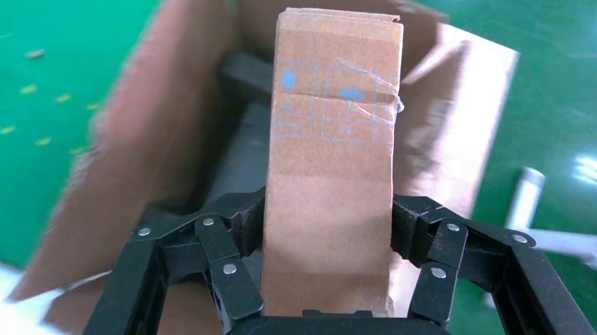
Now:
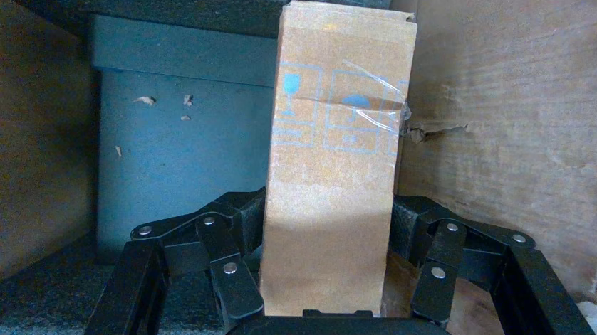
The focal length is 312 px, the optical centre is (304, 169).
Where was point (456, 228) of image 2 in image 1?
on the gripper
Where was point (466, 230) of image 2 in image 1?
on the gripper
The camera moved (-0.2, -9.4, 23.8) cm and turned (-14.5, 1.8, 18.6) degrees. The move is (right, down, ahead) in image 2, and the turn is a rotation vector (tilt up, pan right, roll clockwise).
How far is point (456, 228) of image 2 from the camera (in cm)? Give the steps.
Same point in image 1: it moves with the camera, so can't triangulate
Depth ≈ 10.7 cm
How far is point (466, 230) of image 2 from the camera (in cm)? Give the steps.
Same point in image 1: it moves with the camera, so can't triangulate
Depth ≈ 11.0 cm
